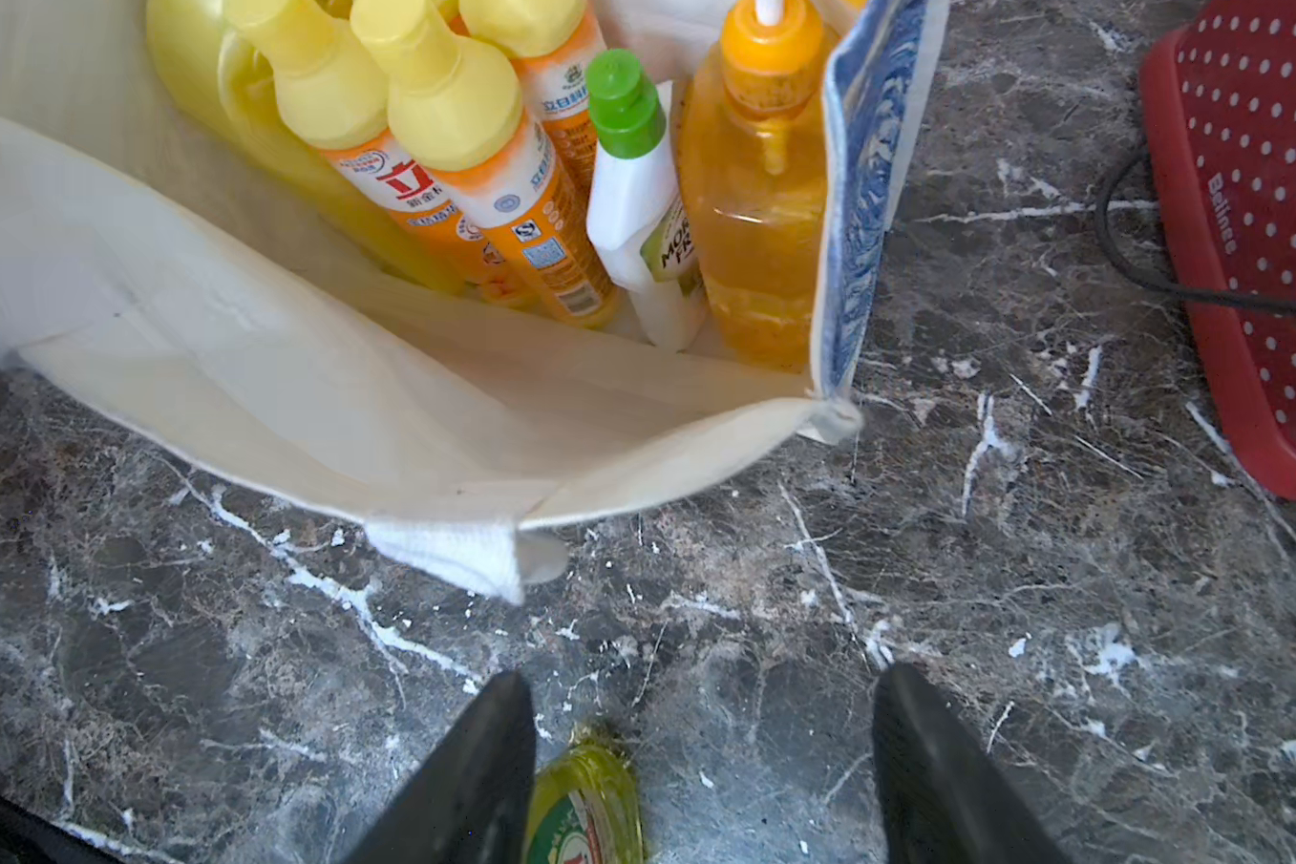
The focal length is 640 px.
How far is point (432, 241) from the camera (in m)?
0.347
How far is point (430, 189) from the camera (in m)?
0.307
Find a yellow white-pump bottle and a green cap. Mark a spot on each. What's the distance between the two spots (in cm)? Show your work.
Yellow white-pump bottle: pixel (752, 132), depth: about 23.4 cm
Green cap: pixel (625, 99), depth: about 25.0 cm
Offset across the image: about 5.1 cm
Depth offset = 25.0 - 23.4 = 1.6 cm
Total distance = sqrt(offset across the image^2 + depth offset^2) = sqrt(5.1^2 + 1.6^2) = 5.3 cm
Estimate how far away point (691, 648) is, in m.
0.367
